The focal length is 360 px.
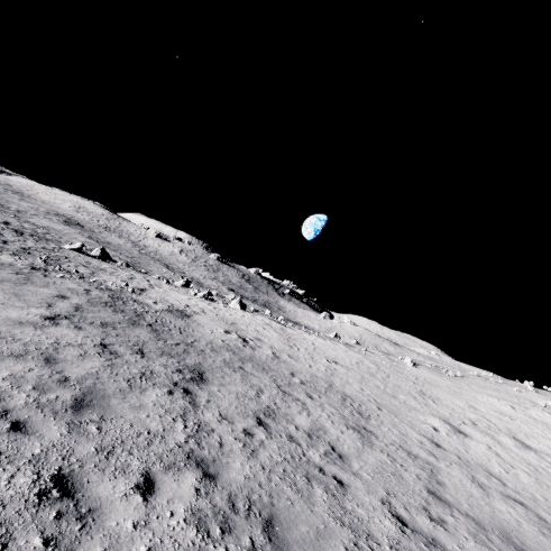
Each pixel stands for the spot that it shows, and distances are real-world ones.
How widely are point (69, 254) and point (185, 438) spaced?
30.5 m

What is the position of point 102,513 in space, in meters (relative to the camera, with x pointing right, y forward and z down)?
(-2.05, 4.22, 2.84)

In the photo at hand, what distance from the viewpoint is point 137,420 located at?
6604 millimetres

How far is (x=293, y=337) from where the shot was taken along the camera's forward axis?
982 inches

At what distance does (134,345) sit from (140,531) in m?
7.30

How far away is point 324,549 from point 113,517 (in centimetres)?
298

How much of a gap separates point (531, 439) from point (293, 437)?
13.0 meters

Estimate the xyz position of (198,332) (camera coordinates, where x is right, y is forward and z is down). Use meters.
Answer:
(-3.52, 16.33, 2.66)

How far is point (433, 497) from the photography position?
8.03m

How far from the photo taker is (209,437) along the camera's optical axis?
7.03m

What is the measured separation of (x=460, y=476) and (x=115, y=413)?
9319 mm

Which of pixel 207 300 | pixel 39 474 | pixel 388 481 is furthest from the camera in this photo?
pixel 207 300

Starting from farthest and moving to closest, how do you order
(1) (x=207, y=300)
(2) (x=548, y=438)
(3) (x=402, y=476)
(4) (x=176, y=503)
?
(1) (x=207, y=300), (2) (x=548, y=438), (3) (x=402, y=476), (4) (x=176, y=503)

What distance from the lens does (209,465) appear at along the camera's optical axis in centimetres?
606

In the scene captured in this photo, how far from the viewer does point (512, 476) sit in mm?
11098

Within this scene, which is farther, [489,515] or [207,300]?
[207,300]

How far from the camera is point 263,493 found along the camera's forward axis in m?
5.86

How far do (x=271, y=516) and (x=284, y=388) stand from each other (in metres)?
7.05

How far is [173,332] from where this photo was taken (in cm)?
1454

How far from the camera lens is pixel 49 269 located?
18.6 meters

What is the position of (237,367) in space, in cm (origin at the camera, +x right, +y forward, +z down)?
(-138, 1295, 338)

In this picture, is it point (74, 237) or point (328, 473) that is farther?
point (74, 237)

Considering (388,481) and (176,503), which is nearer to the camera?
(176,503)
